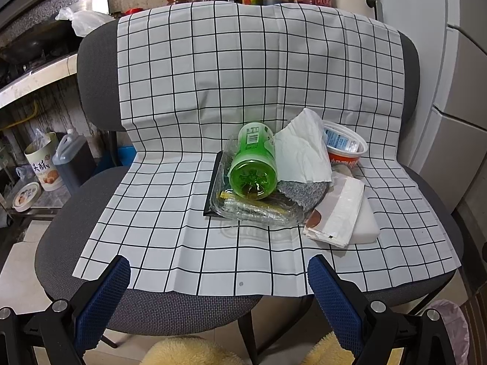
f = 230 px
**To hide the part of the red-and-white instant food bowl near column 337, row 156, which half of the photo should you cover, the right or left?
A) left
B) right**
B

**If the camera swivels sideways, in which direction, right or left, is the red-and-white instant food bowl near column 337, row 156 lost before it is ever centred?
A) right
B) left**
B

